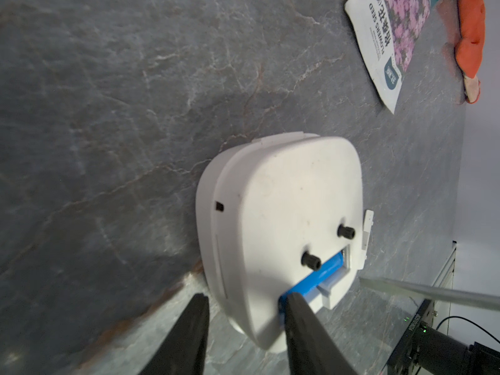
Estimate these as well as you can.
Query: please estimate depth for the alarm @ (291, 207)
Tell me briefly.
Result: The alarm @ (291, 207) lies at roughly 8.9 cm from the camera.
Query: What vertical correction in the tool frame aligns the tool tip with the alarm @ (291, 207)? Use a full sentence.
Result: To line the gripper up with the alarm @ (291, 207) in its own frame, it must move 4.0 cm up.
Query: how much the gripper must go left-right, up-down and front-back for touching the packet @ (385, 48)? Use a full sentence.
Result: For the tool tip to get to the packet @ (385, 48), move it 12.9 cm right, 10.5 cm up and 16.0 cm forward.
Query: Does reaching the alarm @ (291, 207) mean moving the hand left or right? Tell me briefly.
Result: The alarm @ (291, 207) lies to the gripper's right.
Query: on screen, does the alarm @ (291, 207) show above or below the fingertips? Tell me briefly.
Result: The alarm @ (291, 207) appears above the fingertips in the picture.
